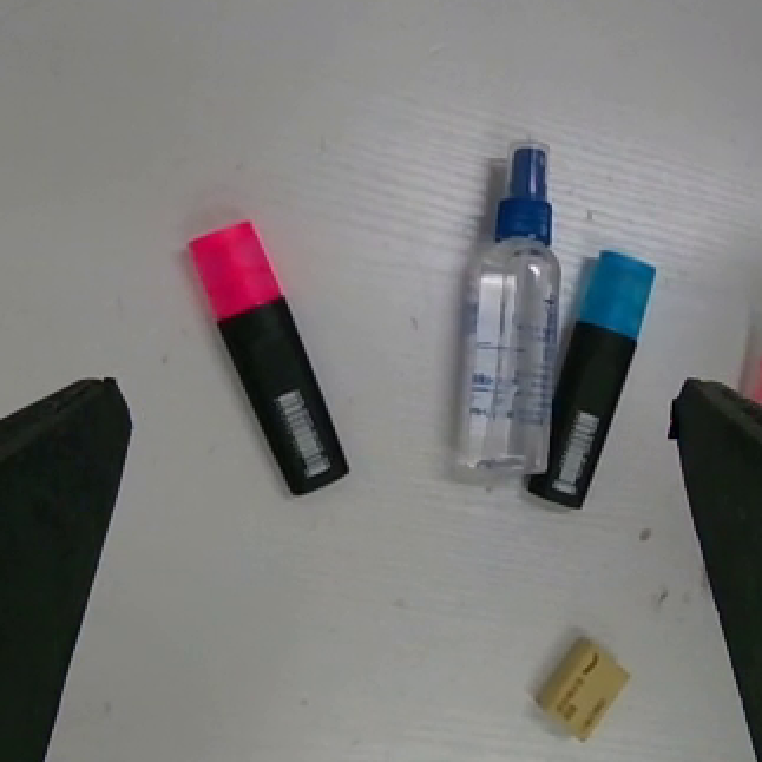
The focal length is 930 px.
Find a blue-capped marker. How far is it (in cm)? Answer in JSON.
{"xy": [609, 319], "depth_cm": 37.7}
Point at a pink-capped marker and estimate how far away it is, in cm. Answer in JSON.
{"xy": [237, 279], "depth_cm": 34.5}
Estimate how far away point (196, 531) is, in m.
0.347
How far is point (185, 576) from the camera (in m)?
0.344
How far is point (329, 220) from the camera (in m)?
0.370
